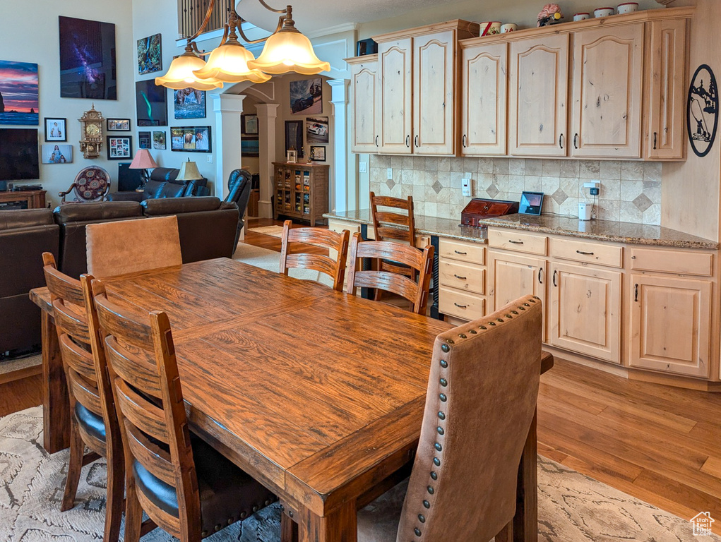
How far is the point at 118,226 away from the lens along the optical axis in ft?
9.91

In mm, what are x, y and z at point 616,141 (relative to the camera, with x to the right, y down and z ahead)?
(1607, -813, 3682)

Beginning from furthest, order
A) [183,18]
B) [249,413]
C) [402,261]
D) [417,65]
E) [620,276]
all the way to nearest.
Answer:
[183,18], [417,65], [620,276], [402,261], [249,413]

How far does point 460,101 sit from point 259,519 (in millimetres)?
3436

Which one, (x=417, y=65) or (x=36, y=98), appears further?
(x=36, y=98)

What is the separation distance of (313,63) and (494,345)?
1611 millimetres

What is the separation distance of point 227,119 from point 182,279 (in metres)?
6.15

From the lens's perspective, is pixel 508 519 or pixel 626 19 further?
pixel 626 19

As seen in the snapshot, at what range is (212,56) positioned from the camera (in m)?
2.56

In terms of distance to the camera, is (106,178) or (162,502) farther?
(106,178)

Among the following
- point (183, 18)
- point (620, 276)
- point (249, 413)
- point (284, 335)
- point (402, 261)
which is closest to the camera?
point (249, 413)

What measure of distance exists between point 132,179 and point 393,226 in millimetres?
6687

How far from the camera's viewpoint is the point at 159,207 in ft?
16.7

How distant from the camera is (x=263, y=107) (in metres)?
11.0

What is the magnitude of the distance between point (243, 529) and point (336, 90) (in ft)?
15.5

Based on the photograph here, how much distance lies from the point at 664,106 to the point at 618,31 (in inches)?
21.7

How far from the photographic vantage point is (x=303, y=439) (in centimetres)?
132

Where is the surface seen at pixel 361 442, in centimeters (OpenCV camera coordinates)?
(0, 38, 131)

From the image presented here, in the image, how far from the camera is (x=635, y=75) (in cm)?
357

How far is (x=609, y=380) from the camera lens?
3572 millimetres

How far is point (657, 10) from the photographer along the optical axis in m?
3.43

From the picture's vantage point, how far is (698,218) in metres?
3.35

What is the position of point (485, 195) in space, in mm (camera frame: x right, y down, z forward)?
(1025, -617, 4816)
